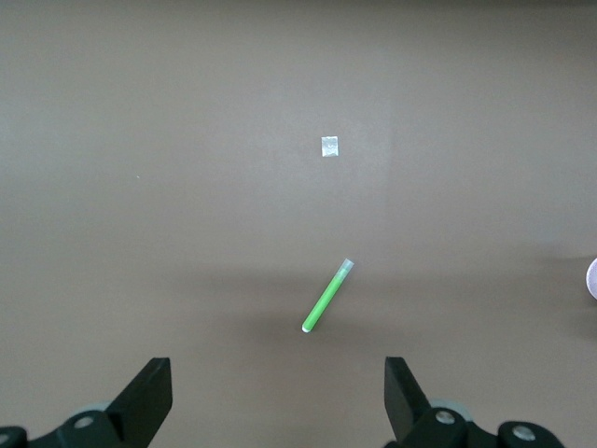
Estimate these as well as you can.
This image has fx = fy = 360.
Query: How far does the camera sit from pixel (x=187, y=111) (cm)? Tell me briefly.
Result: 55.1cm.
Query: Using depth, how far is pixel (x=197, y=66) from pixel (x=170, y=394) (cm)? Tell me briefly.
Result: Around 51.4cm.
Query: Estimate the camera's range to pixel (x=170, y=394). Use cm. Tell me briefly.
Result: Approximately 15.1cm.
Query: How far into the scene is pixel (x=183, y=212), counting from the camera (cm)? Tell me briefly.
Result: 56.5cm or so.
